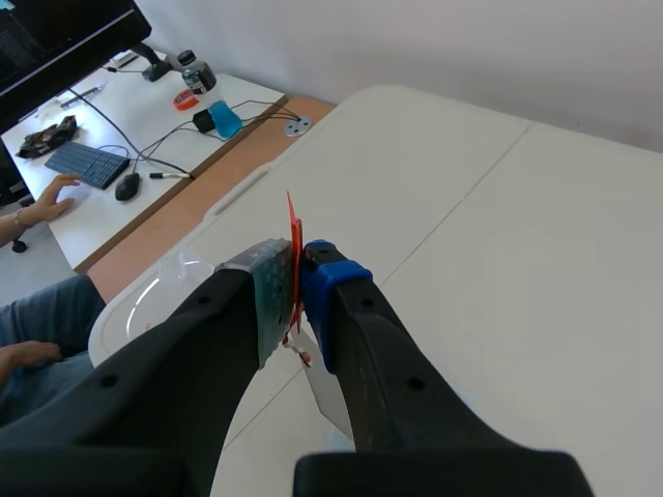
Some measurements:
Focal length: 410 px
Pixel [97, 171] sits 116 cm from the camera.
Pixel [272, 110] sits 109 cm from the camera.
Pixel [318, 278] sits 11 cm from the camera.
